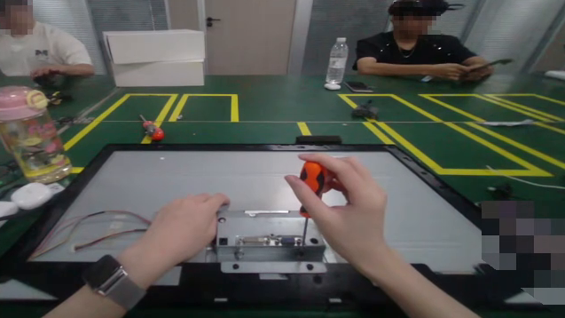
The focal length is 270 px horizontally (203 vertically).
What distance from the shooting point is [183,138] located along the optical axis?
59.8cm

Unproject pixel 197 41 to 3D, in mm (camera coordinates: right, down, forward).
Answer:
(-312, -586, 902)

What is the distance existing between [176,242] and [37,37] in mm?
1707

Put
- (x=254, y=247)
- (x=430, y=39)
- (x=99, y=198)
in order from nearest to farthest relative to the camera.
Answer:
(x=254, y=247) < (x=99, y=198) < (x=430, y=39)

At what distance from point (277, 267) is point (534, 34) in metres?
5.192

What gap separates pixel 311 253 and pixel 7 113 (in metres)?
0.484

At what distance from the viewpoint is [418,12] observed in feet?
4.602

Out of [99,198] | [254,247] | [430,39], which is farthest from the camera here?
[430,39]

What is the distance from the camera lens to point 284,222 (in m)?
0.389

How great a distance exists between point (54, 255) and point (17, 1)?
156.3 cm

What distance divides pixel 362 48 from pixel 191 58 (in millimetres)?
1074

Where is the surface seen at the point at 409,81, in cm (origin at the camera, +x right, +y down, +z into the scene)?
(53.3, -44.9, 124.9)

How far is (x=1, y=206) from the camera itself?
34.8cm

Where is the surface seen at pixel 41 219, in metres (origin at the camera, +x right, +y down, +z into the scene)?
(-0.334, 0.115, 0.347)

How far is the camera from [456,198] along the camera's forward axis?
1.675ft

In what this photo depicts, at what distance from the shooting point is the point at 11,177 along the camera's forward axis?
0.428m

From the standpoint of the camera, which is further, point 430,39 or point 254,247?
point 430,39

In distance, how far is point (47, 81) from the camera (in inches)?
36.13

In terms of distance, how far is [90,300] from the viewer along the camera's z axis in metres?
0.247

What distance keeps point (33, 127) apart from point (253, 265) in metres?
0.422

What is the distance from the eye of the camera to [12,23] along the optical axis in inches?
38.81

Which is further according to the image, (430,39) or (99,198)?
(430,39)
